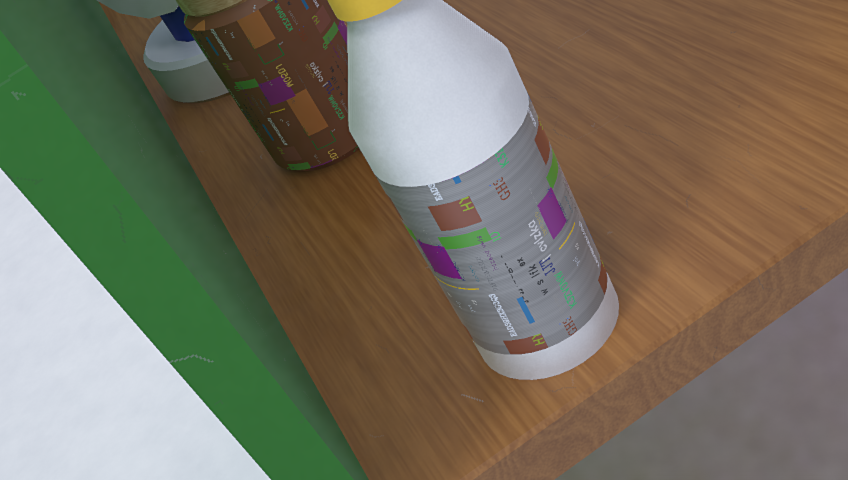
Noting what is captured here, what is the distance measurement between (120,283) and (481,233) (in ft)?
0.407

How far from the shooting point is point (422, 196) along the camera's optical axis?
1.101ft

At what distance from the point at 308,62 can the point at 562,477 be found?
0.705m

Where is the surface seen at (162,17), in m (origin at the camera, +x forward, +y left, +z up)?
(0.701, 0.179, 0.152)

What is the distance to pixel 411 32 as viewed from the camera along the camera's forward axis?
313 millimetres

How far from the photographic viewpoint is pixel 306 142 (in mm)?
554

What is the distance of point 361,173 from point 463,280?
203 millimetres

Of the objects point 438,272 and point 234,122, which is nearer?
point 438,272

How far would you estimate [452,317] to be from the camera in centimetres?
43.5

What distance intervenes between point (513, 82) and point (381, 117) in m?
0.045

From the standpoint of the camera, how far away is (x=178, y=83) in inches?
27.40

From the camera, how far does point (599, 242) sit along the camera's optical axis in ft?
1.412

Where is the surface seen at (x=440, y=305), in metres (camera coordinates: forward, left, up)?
(0.444, -0.007, -0.028)

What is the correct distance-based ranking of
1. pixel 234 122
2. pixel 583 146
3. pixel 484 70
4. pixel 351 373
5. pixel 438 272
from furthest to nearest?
pixel 234 122, pixel 583 146, pixel 351 373, pixel 438 272, pixel 484 70

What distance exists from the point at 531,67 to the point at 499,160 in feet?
0.785

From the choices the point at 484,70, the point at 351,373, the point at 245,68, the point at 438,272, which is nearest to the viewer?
the point at 484,70

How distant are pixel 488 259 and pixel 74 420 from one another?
4.467 feet

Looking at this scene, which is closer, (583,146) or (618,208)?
(618,208)

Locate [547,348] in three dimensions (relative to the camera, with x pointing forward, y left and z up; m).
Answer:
(0.377, -0.045, -0.040)

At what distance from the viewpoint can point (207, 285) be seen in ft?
0.964

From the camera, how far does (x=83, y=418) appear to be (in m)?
1.558

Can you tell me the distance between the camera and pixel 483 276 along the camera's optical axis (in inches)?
14.00
